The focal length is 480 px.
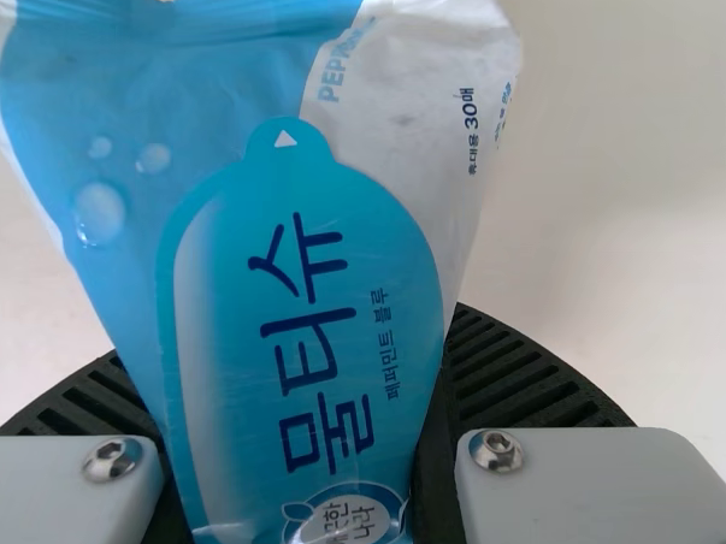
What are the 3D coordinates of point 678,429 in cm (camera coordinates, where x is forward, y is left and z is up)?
(19.3, -13.1, -6.5)

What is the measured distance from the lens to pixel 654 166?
0.167 m

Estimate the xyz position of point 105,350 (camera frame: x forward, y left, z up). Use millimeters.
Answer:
(176, 96, -30)

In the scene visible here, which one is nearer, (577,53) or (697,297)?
(577,53)

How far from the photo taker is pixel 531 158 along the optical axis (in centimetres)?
16.5

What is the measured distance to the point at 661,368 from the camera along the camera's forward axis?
18.6 centimetres

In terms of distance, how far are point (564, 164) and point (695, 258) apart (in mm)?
64

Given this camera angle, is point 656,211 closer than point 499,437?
No

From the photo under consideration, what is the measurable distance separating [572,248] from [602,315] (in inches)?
1.19

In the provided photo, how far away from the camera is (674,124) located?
16.4 centimetres

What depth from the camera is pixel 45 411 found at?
0.248ft

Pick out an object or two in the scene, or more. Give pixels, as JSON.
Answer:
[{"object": "wet wipes pack", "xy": [305, 290]}]

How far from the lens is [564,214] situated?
0.558 ft

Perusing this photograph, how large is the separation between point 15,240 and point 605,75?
0.696 feet

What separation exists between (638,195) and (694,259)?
3.5 centimetres

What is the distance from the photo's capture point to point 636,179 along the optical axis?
0.552 ft

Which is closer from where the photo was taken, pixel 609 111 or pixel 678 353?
pixel 609 111

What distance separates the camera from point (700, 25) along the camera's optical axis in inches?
6.18
